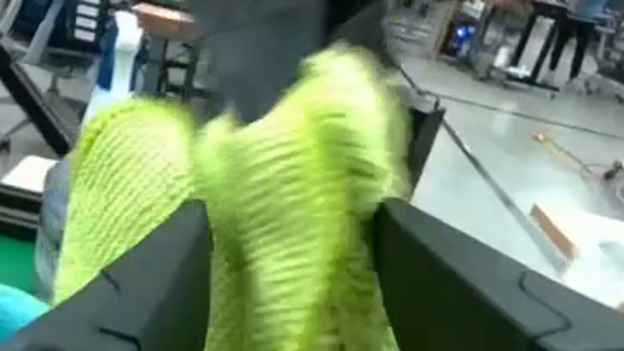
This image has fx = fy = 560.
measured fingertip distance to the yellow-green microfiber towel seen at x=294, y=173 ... 1.3 cm
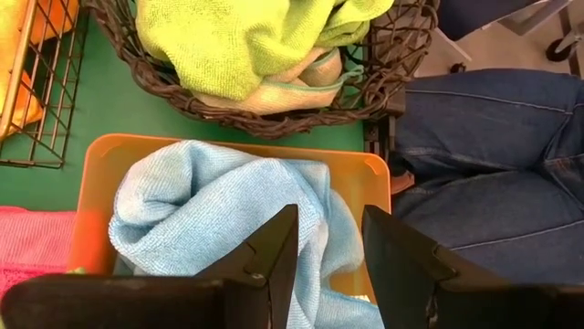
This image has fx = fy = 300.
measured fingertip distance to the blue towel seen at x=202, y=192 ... 12.1 cm
